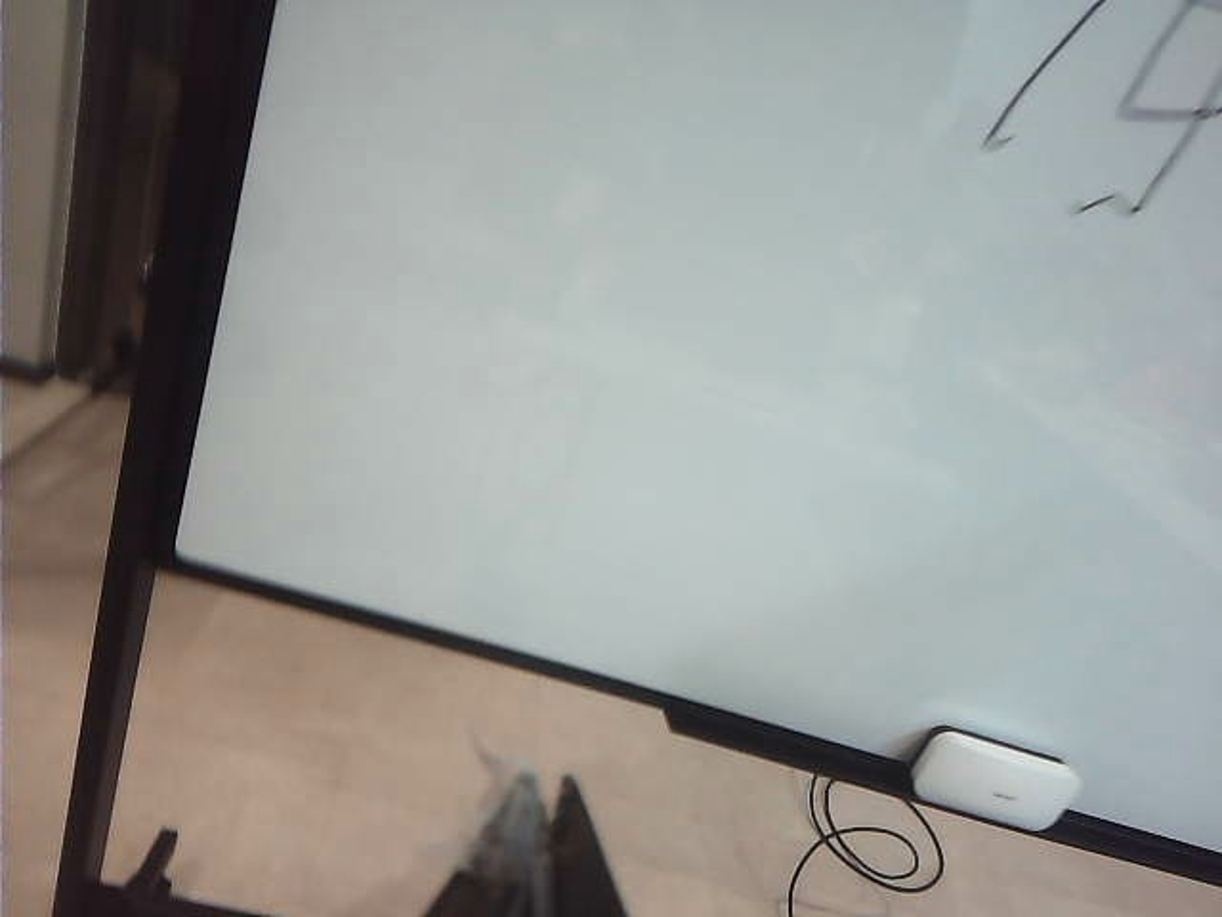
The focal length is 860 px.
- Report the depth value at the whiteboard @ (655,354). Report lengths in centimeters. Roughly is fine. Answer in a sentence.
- In camera coordinates, the whiteboard @ (655,354) has a depth of 56 centimeters.
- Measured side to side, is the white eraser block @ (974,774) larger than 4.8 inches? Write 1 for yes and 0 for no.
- 0
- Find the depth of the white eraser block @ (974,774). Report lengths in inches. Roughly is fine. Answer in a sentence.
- The distance from the camera to the white eraser block @ (974,774) is 26 inches.
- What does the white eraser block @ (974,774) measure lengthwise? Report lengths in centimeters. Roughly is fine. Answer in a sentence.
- Taking its longest dimension, the white eraser block @ (974,774) measures about 13 centimeters.
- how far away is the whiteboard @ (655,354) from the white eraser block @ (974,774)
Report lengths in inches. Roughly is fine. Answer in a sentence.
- Taking depth into account, the white eraser block @ (974,774) and the whiteboard @ (655,354) are 16 inches apart.
